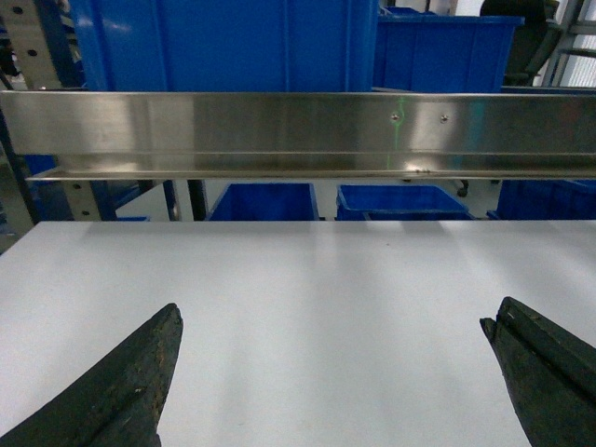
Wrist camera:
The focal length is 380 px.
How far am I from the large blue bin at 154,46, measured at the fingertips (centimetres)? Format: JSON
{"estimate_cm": 40}

